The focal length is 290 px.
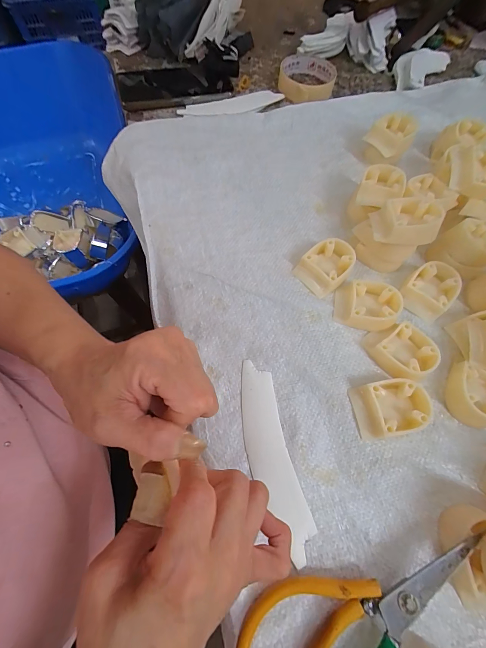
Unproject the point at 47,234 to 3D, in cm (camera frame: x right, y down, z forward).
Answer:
(-33.8, -15.6, 49.9)

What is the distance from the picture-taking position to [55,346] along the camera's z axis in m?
0.185

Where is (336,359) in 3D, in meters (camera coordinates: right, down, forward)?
(0.091, 0.034, 0.279)

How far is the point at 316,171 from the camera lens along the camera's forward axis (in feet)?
1.239

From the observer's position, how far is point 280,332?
0.288 m

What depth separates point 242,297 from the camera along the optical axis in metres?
0.298

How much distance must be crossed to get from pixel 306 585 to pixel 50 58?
0.941 metres

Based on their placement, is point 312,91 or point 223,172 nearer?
point 223,172

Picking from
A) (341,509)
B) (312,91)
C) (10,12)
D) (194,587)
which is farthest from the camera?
(10,12)

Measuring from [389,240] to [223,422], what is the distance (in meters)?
0.235

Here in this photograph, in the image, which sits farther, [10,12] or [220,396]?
[10,12]

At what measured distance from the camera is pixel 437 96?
440 millimetres

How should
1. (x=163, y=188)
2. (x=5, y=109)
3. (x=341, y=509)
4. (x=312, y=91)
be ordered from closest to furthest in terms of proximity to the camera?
1. (x=341, y=509)
2. (x=163, y=188)
3. (x=312, y=91)
4. (x=5, y=109)

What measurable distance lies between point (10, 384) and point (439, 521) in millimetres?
338

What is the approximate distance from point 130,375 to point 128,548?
0.086 m

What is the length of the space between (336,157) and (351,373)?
30.0 cm

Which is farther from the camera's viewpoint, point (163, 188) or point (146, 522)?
point (163, 188)

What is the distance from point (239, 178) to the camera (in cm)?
36.7

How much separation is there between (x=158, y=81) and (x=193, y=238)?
0.354 metres

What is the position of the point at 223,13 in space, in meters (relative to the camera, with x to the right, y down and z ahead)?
(-0.030, -0.462, 0.428)

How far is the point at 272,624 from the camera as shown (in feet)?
0.655

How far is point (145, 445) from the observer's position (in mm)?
143

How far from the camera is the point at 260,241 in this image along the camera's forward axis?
331mm
